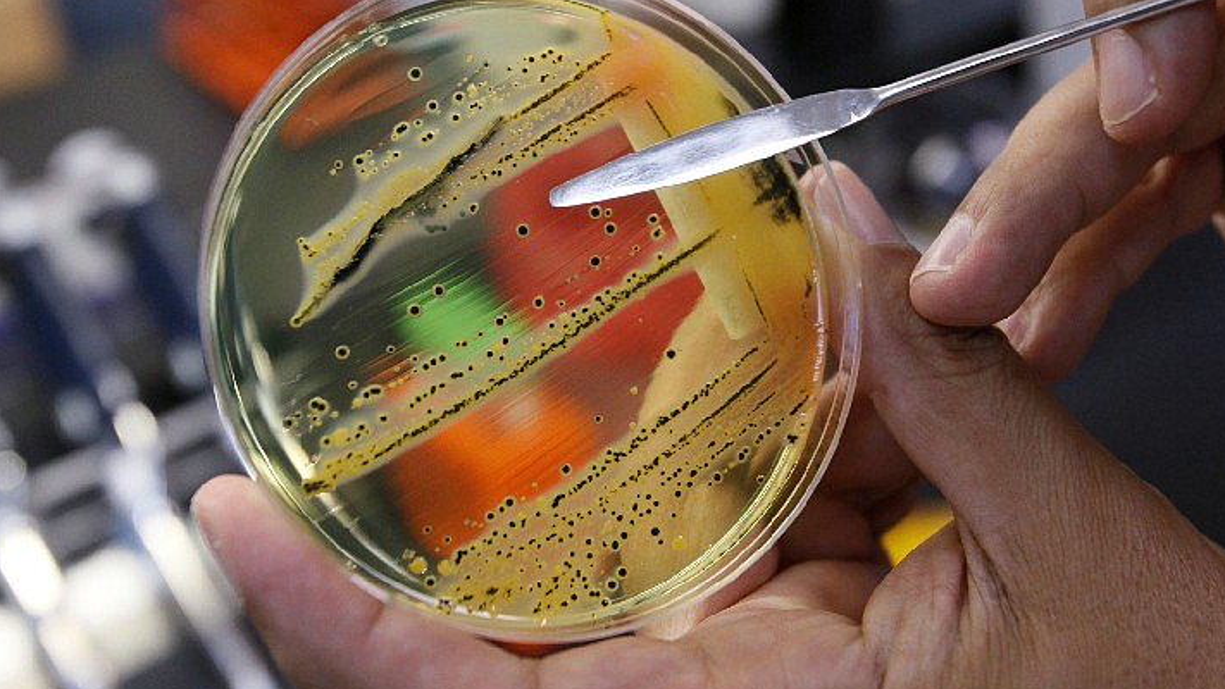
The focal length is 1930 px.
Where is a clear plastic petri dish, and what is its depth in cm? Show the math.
Location: (521, 307)
Edges: (335, 23), (712, 586)
Apparent size = sqrt((712 - 335)^2 + (586 - 23)^2) = 678 px
Physical size ≈ 9.5 cm
Distance from the camera = focal length * physical size / apparent size = 1930 * 9.5 / 678 = 27.0 cm
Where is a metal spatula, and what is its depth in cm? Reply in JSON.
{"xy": [860, 105], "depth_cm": 25.2}
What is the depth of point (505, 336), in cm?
27.0
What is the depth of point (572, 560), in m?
0.268
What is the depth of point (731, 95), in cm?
27.1
